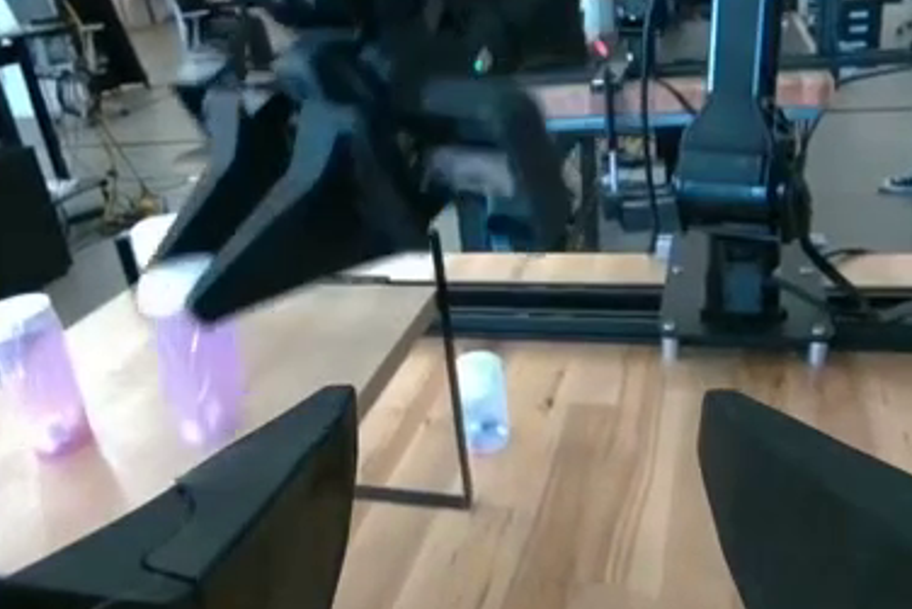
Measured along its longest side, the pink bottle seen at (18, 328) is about 7 centimeters.
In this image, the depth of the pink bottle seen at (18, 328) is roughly 30 centimeters.
